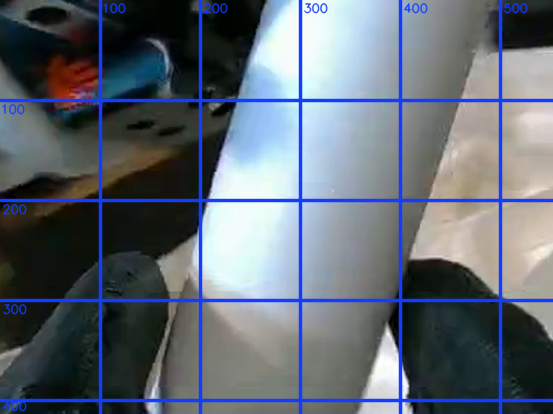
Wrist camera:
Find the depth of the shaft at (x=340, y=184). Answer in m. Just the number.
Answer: 0.091
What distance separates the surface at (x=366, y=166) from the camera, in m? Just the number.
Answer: 0.092
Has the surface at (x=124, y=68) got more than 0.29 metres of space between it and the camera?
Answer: No
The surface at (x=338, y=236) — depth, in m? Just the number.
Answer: 0.090
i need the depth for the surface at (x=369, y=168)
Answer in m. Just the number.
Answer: 0.092
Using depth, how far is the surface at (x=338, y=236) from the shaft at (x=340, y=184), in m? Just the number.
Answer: 0.008
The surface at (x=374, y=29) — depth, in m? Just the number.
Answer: 0.095
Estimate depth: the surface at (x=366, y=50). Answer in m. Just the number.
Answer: 0.095
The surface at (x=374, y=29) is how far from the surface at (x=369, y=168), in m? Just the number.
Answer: 0.022
